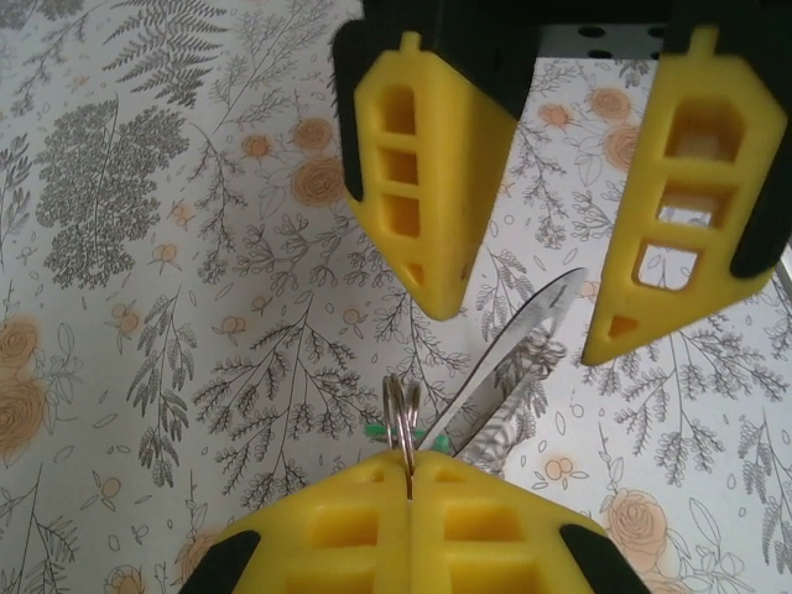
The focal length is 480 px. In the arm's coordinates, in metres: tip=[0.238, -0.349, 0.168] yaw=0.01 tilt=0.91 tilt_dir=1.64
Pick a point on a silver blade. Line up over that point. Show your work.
Silver blade: at (548, 303)
Spot straight below the gripper: (433, 508)
Offset right in the image ≈ 0.067 m
Offset up in the image ≈ 0.102 m
Image right, in the arm's axes = (cos(yaw), sin(yaw)) = (cos(0.01), sin(0.01)) = (1.000, 0.010)
Image up, in the arm's axes = (-sin(yaw), cos(yaw)) = (-0.010, 1.000)
Move = offset right * image right + offset up * image up = 0.067 * (1.000, 0.010) + 0.102 * (-0.010, 1.000) = (0.066, 0.103) m
Target = tip + move = (0.238, -0.349) + (0.066, 0.103) = (0.304, -0.246) m
Distance to move = sqrt(0.066^2 + 0.103^2) = 0.122 m
Already lined up (within 0.02 m)? 0.122 >= 0.02, so no
